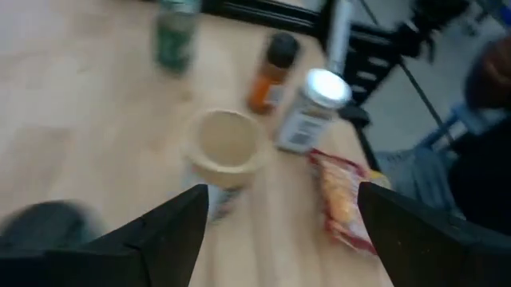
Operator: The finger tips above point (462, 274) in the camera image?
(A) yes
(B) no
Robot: (A)
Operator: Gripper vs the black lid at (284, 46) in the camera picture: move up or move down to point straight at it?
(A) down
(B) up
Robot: (B)
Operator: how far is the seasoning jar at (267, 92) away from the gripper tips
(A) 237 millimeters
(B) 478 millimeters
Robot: (A)
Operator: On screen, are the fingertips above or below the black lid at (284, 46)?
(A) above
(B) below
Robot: (B)
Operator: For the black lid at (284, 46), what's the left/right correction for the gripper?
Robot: 20 millimeters right
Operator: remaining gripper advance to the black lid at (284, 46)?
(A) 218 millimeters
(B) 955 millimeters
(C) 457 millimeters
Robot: (A)
